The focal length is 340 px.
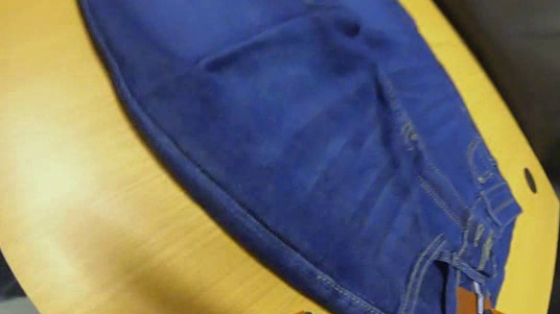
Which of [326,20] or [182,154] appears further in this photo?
[326,20]

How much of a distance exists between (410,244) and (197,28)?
23.9 cm

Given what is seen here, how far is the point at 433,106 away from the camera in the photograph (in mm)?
351

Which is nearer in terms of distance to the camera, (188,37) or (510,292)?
(188,37)

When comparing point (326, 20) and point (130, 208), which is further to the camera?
point (326, 20)

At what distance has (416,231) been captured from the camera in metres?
0.240

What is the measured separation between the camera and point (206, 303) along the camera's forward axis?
5.94 inches

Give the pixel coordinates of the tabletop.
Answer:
(46, 209)

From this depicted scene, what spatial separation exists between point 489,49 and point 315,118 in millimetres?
558

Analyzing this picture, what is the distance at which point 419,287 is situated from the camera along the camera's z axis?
0.214 m

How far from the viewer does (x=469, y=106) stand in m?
0.442

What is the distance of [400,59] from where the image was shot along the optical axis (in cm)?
35.5

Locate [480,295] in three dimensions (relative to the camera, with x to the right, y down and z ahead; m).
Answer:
(0.174, 0.148, 0.240)

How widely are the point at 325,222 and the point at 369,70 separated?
0.176 m

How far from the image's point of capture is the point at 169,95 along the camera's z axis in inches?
7.31

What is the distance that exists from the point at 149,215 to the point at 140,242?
0.016m

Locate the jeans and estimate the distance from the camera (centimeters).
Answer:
[276, 85], 23.1 centimeters

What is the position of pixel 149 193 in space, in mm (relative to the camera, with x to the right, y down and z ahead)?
(-70, 19, 165)

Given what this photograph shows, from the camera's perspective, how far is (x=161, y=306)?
13.9 centimetres
